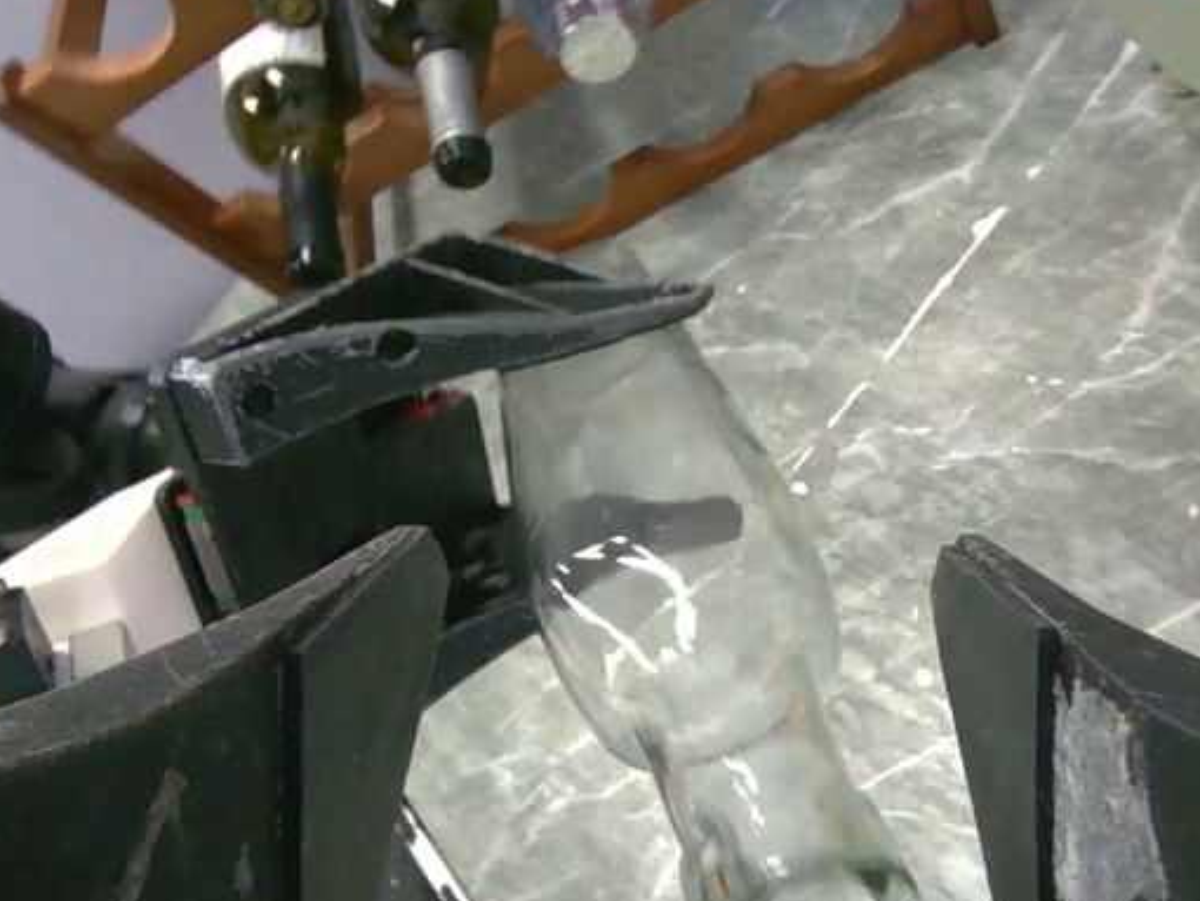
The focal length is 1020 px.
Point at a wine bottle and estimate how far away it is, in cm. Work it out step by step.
Position in the image: (283, 92)
Opposite edges: (249, 162), (345, 147)
Apparent span = sqrt((345 - 249)^2 + (162 - 147)^2) = 97 px
Real span: about 5.3 cm
Depth = focal length * real span / apparent span = 1020 * 5.3 / 97 = 55.7 cm
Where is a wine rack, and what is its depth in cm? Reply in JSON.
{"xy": [62, 97], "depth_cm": 46.5}
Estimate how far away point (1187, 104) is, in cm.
49.4
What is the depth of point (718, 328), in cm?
56.5
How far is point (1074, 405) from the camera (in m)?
0.458
